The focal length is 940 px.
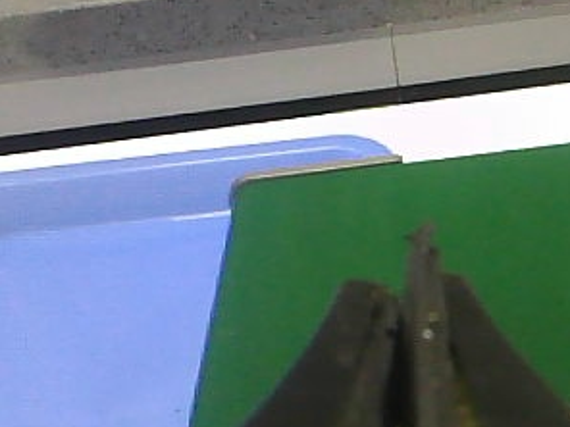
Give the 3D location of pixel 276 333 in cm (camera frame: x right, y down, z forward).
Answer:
(-0.3, 4.4, 35.5)

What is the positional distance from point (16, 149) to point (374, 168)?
0.309m

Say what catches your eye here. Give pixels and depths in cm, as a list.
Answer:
- light blue plastic tray [16,358]: 47.4 cm

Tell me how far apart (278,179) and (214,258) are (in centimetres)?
9.0

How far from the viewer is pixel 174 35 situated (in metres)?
0.585

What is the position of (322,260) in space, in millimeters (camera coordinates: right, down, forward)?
(15, 19, 382)

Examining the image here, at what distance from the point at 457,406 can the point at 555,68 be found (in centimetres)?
53.3

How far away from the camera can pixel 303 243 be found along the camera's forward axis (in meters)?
0.393

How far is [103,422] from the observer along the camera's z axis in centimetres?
42.9

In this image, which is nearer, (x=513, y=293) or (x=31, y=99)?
(x=513, y=293)

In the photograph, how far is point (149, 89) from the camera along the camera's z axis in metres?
0.613

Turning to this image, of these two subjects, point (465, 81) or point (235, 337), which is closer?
point (235, 337)

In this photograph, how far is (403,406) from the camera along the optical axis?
10.2 centimetres

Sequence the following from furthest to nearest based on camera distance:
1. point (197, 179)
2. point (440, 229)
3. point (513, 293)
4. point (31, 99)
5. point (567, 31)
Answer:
point (31, 99) → point (567, 31) → point (197, 179) → point (440, 229) → point (513, 293)

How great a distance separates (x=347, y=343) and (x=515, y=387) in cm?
1.9

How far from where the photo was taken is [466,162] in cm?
41.5

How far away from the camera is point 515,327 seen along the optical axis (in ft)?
1.088

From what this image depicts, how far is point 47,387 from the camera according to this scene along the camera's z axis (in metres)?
0.454
